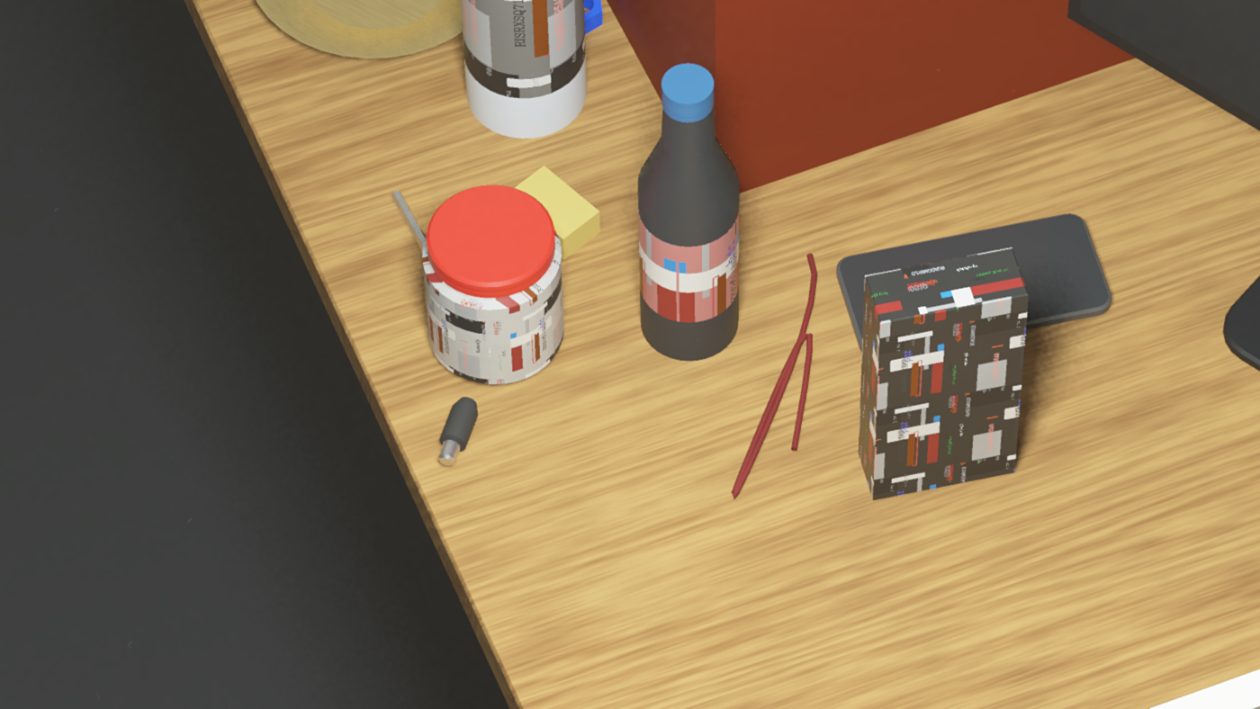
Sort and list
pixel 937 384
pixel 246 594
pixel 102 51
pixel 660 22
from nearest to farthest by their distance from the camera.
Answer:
pixel 937 384 < pixel 660 22 < pixel 246 594 < pixel 102 51

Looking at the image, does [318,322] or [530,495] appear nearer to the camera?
[530,495]

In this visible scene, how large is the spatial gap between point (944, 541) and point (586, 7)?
0.464 metres

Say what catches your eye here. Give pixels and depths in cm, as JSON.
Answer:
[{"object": "bottle", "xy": [688, 226], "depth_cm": 311.0}, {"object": "block", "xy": [563, 210], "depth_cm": 326.2}]

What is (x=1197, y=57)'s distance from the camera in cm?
317.6

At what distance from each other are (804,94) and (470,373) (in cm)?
26.8

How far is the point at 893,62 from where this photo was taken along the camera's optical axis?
3252 mm

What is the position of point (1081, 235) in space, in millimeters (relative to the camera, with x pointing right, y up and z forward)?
(278, 73, 3261)

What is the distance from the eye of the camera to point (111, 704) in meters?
3.876

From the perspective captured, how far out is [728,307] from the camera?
10.479 feet

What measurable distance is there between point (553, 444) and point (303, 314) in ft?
3.032

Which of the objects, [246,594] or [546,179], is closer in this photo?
[546,179]

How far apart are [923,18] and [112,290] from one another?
1054 millimetres

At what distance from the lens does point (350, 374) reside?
4047 mm

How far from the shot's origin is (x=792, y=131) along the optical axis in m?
3.266

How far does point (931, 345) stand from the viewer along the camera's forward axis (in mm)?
3041

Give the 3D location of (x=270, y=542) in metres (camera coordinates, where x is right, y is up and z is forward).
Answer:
(-0.268, -0.140, 3.957)

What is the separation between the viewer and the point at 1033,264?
127.88 inches
